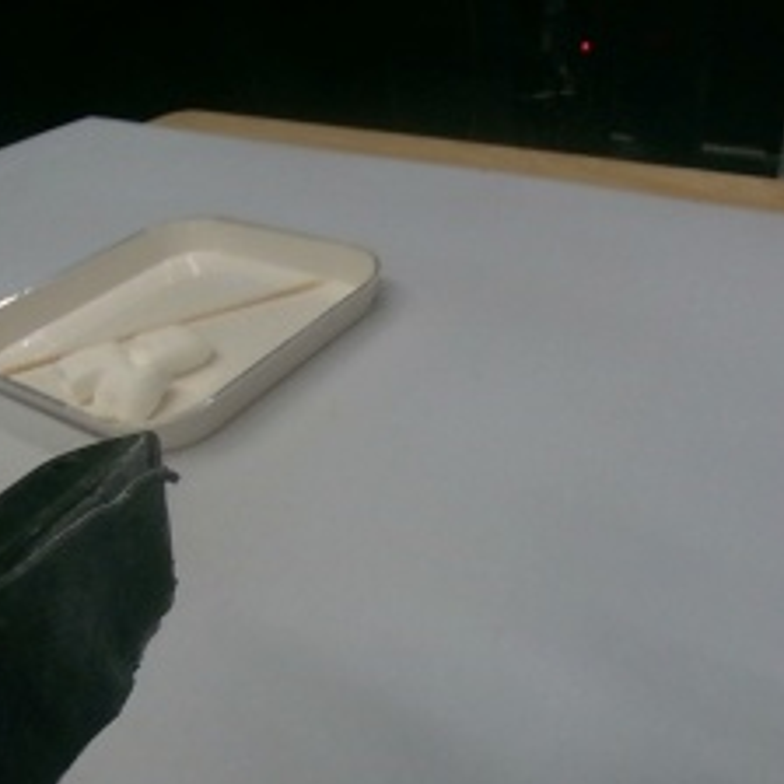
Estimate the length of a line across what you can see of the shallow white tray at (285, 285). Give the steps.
True size ≈ 15.7 cm
Opposite edges: (29, 404), (353, 246)
Apparent size = √((353 − 29)² + (404 − 246)²) = 360 px
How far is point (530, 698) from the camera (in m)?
0.192
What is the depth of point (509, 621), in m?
0.211
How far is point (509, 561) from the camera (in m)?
0.228
